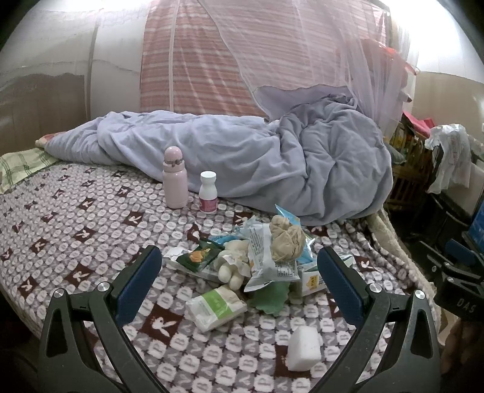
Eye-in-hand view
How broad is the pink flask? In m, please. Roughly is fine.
0.06 meters
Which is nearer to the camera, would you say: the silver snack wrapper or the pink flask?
the silver snack wrapper
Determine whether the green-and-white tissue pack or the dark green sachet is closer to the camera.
the green-and-white tissue pack
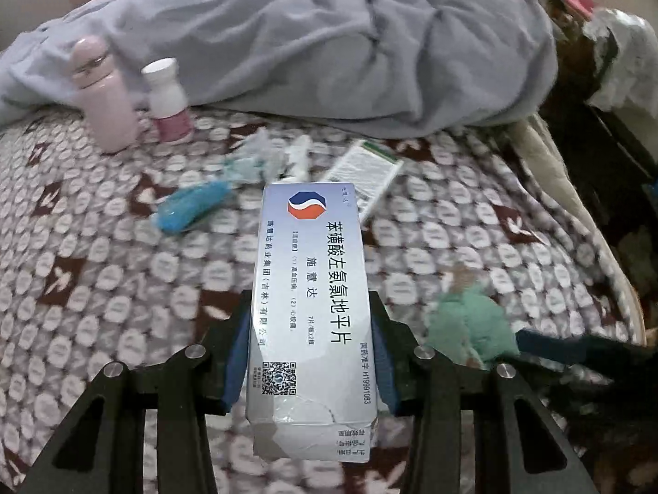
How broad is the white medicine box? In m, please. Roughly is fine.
0.04 meters
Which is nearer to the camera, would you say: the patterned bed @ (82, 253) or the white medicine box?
the white medicine box
